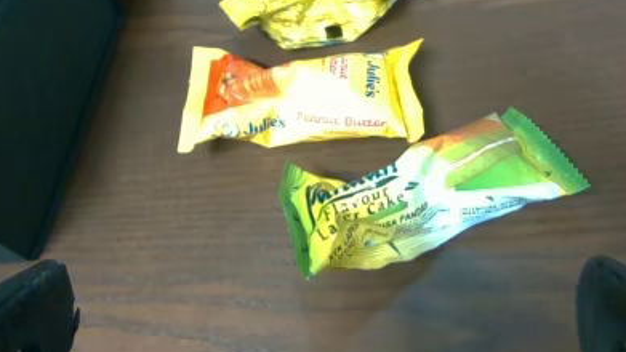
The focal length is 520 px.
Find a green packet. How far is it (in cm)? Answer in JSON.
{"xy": [473, 173], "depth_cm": 20.9}
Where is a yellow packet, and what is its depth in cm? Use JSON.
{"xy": [338, 96], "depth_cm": 25.2}
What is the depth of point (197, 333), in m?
0.211
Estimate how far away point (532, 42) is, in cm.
27.5
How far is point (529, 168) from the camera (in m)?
0.214
